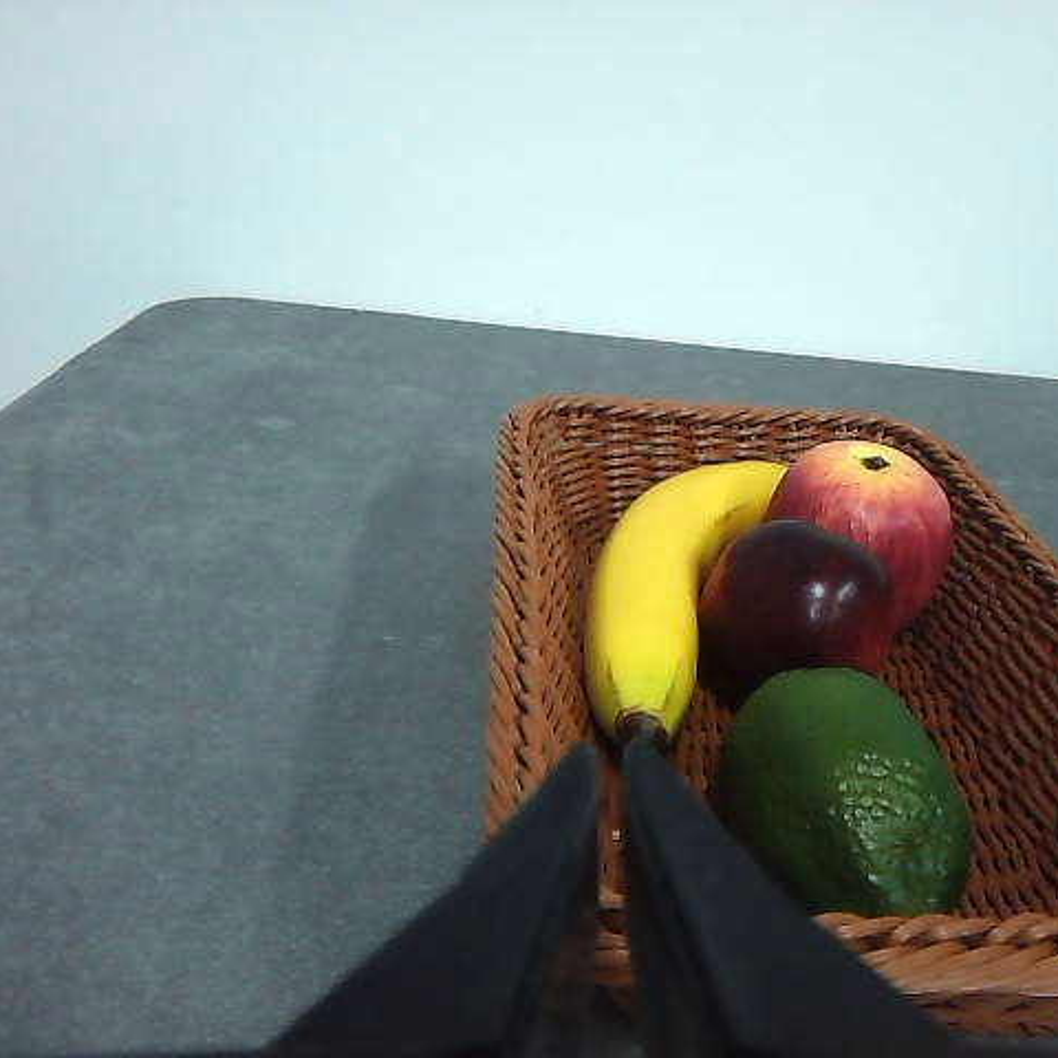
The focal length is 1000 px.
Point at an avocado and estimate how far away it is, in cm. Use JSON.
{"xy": [838, 792], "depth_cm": 24.0}
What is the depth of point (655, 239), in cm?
70.3
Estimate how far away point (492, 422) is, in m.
0.57
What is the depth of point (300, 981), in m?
0.24
